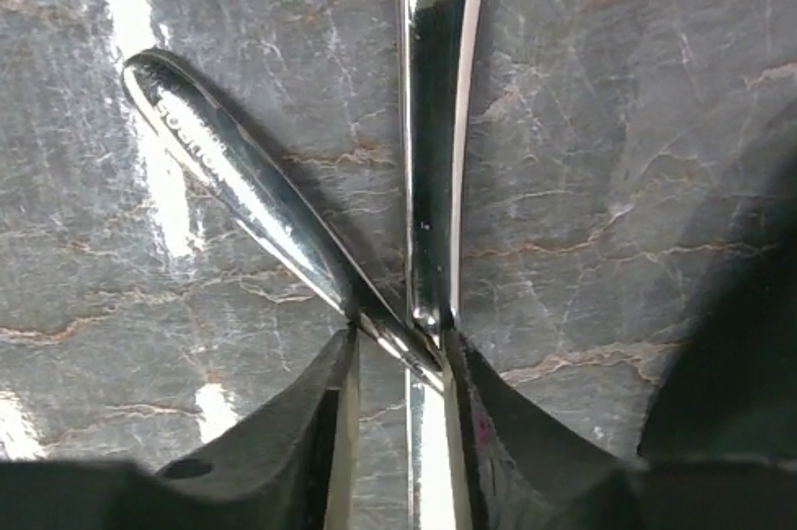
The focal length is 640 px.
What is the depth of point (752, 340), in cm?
14.1
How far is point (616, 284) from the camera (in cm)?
15.3
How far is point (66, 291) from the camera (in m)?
0.149
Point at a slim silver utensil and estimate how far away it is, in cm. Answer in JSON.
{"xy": [185, 111], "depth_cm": 12.6}
